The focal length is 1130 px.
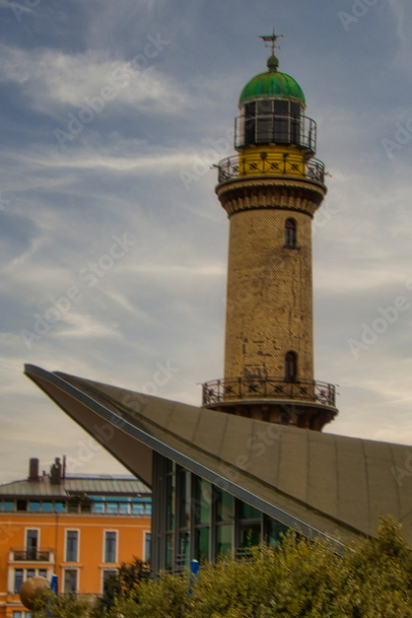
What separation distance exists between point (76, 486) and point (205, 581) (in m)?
61.6

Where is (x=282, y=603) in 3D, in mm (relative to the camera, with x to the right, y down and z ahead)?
(1189, 4597, 17731)

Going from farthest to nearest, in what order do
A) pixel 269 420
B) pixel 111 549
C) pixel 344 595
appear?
pixel 111 549
pixel 269 420
pixel 344 595

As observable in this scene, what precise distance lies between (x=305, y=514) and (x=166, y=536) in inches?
292

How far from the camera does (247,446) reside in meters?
30.4

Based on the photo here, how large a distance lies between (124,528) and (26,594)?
48772 millimetres

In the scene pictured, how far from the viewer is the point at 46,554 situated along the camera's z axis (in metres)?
72.3

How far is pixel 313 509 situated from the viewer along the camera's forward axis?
89.1ft

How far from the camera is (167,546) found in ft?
107

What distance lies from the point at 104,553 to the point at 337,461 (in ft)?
146

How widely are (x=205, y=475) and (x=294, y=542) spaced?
7085 mm

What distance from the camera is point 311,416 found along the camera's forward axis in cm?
4620

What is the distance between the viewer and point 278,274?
46538 millimetres

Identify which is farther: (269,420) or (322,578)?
(269,420)

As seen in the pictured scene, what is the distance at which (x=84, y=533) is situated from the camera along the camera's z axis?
239ft

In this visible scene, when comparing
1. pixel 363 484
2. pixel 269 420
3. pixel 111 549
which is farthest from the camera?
pixel 111 549

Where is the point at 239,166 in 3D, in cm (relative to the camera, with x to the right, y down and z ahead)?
(142, -614, 4848)

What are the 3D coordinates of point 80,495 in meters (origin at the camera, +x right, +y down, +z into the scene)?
(-8.19, 12.14, 73.48)

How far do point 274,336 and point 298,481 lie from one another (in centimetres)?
1724

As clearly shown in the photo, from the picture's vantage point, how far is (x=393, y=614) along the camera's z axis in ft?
57.9

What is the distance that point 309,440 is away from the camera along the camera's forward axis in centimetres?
3172

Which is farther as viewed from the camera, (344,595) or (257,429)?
(257,429)

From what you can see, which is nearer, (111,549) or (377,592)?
(377,592)
